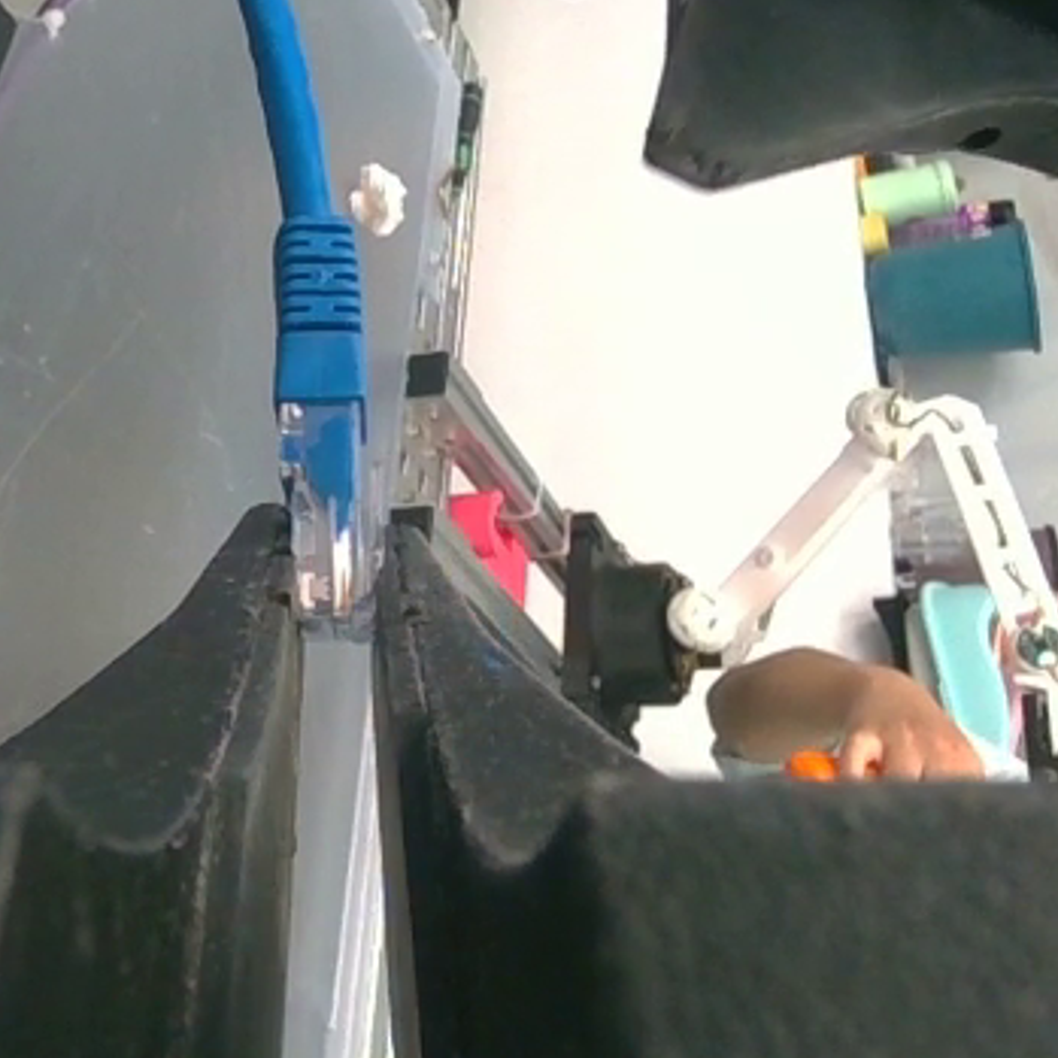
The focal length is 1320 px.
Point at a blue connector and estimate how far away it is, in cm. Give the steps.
Location: (319, 368)
Endpoints: (310, 216), (337, 627)
Span in the image = √((337 - 310)² + (627 - 216)²) = 412 px
Real span ≈ 4.3 cm
Depth = focal length · real span / span in the image = 1320 · 4.3 / 412 = 13.8 cm
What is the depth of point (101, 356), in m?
0.535
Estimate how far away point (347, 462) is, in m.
0.128
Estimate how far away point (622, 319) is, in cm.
277.6
